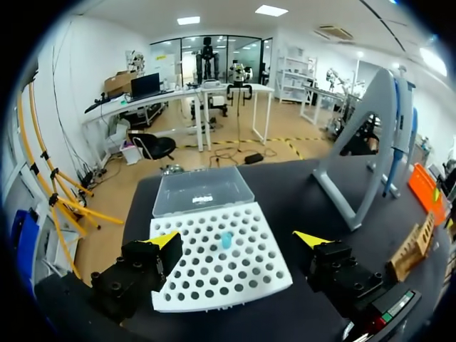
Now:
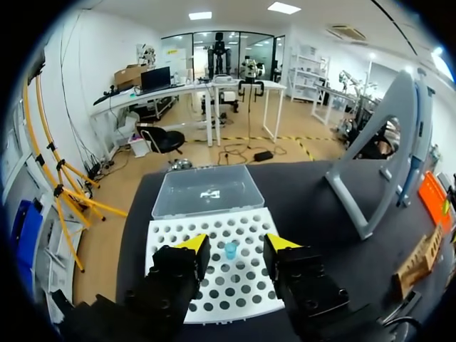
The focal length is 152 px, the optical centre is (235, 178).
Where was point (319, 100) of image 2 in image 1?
[307, 100]
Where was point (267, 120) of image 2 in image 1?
[256, 123]
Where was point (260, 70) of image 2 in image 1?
[248, 73]
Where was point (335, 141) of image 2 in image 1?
[324, 140]
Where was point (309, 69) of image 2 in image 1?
[297, 70]
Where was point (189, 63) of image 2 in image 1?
[178, 68]
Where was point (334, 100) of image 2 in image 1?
[322, 100]
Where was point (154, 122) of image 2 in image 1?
[144, 128]
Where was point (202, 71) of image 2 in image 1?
[191, 76]
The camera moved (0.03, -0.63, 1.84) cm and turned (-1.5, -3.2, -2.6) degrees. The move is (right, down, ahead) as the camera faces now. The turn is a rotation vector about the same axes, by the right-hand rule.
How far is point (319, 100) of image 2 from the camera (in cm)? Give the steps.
In image 1: (307, 100)
Lens distortion: too large to triangulate
Depth ≈ 380.6 cm
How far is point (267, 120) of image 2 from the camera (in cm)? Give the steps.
In image 1: (256, 123)
Lens distortion: small
Corrected for the turn = (256, 123) rotated by (1.5, 3.2, 2.6) degrees = (268, 119)
Shift in x = 268 − 267 = 1 px, too small to triangulate
Depth ≈ 240.3 cm
